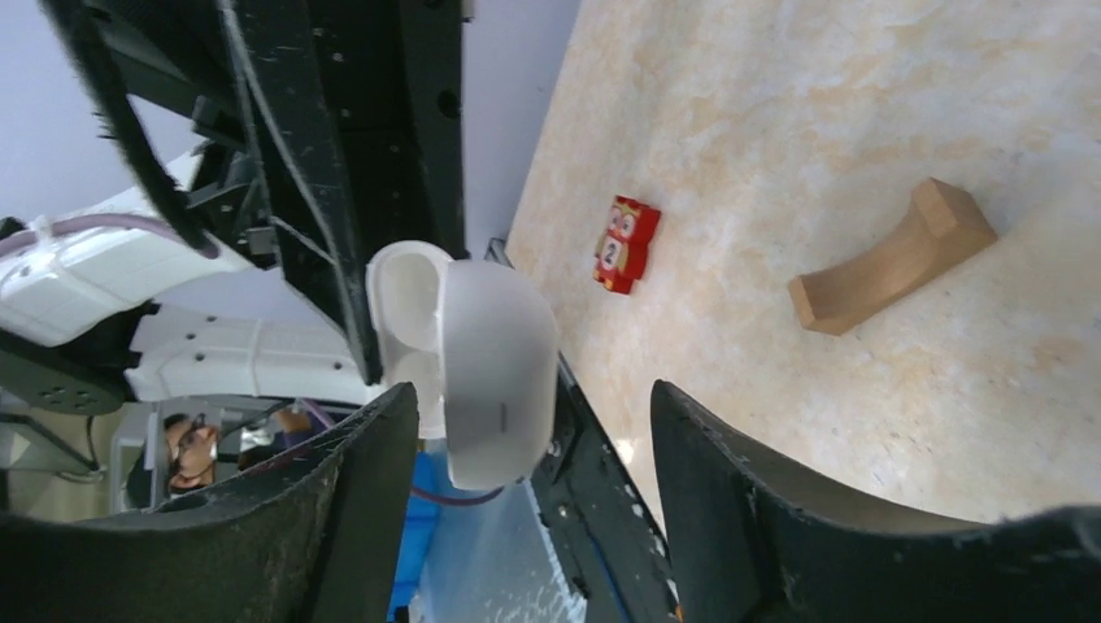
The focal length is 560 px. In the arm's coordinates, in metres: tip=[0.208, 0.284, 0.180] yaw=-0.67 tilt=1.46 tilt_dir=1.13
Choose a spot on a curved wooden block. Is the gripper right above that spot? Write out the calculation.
Curved wooden block: at (941, 232)
Where the gripper would land: (932, 452)
Gap right in the picture ≈ 0.041 m
Gap up in the picture ≈ 0.069 m
Picture right, in the arm's axes = (cos(yaw), sin(yaw)) = (cos(-0.67), sin(-0.67)) = (0.784, -0.621)
Picture up, in the arm's axes = (-sin(yaw), cos(yaw)) = (0.621, 0.784)
Move = gap right × picture right + gap up × picture up = 0.041 × (0.784, -0.621) + 0.069 × (0.621, 0.784) = (0.075, 0.029) m
Goal = tip + move = (0.208, 0.284) + (0.075, 0.029) = (0.283, 0.313) m
Distance to move = √(0.075² + 0.029²) = 0.080 m
Lined up (within 0.02 m)? 0.080 ≥ 0.02, so no
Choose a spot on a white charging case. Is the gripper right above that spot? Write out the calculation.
White charging case: at (460, 314)
Where the gripper would land: (932, 452)
Gap right in the picture ≈ 0.025 m (as if seen from straight overhead; perspective puts the point's pixel left of the landing spot)
Gap up in the picture ≈ 0.005 m
Picture right, in the arm's axes = (cos(yaw), sin(yaw)) = (cos(-0.67), sin(-0.67)) = (0.784, -0.621)
Picture up, in the arm's axes = (-sin(yaw), cos(yaw)) = (0.621, 0.784)
Move = gap right × picture right + gap up × picture up = 0.025 × (0.784, -0.621) + 0.005 × (0.621, 0.784) = (0.023, -0.012) m
Goal = tip + move = (0.208, 0.284) + (0.023, -0.012) = (0.231, 0.272) m
Distance to move = √(0.023² + (-0.012)²) = 0.026 m
Lined up (within 0.02 m)? 0.026 ≥ 0.02, so no
